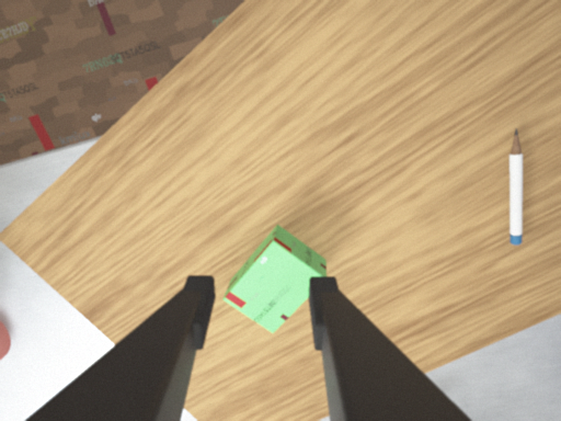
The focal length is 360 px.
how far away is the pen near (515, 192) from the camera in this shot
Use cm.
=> Around 29 cm
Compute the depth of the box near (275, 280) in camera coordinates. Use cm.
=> Around 31 cm
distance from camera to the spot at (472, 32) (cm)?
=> Around 26 cm
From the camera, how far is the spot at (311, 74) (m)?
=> Around 0.28 m
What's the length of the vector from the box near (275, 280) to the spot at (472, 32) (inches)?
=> Around 10 in
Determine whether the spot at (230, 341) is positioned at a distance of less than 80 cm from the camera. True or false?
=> True
